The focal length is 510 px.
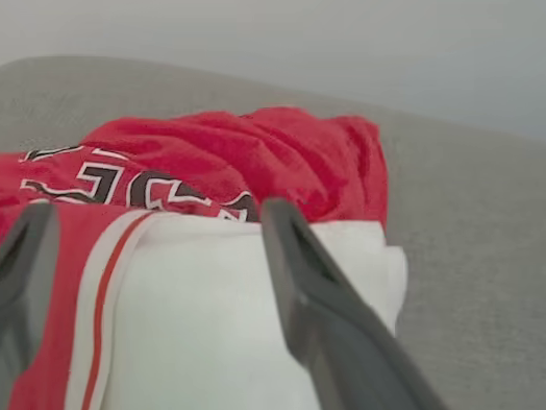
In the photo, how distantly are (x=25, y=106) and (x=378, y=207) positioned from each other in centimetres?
22.9

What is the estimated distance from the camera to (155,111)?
1.088 ft

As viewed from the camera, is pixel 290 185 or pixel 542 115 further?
pixel 542 115

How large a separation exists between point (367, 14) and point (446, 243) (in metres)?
0.217

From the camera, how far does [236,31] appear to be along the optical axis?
0.444m

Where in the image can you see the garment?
(191, 355)

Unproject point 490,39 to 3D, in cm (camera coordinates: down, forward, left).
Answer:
(-13.6, 43.8, -17.6)

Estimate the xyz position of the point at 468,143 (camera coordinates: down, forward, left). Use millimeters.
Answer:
(-41, 356, -124)

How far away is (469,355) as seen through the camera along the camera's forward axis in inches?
10.30

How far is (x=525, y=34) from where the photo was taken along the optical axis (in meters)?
0.434

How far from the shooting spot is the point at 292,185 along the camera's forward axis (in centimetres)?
27.7

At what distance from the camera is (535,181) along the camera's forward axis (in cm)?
34.1

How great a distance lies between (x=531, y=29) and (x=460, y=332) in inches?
11.12

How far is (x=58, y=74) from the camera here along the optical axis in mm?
340

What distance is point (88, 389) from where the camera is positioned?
174 mm

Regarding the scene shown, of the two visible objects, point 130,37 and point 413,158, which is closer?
point 413,158

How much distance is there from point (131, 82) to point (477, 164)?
233mm
